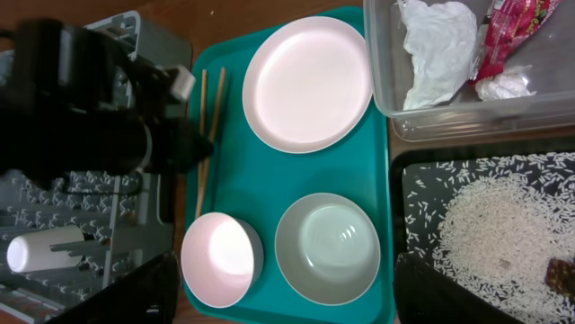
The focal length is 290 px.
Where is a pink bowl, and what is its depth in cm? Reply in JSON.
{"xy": [222, 250], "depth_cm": 42.4}
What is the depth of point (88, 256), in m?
0.519
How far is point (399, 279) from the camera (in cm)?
9.0
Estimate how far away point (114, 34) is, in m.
0.495
